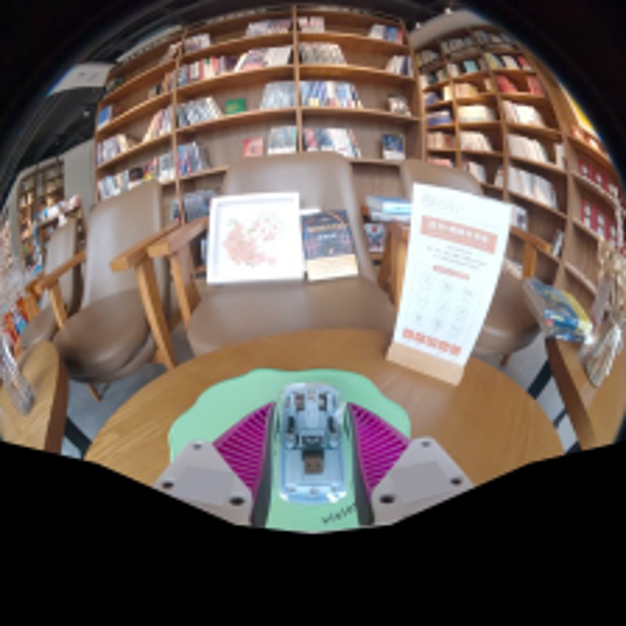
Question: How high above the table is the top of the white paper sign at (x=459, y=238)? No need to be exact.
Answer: 21cm

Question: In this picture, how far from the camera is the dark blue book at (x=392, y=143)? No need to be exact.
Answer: 144cm

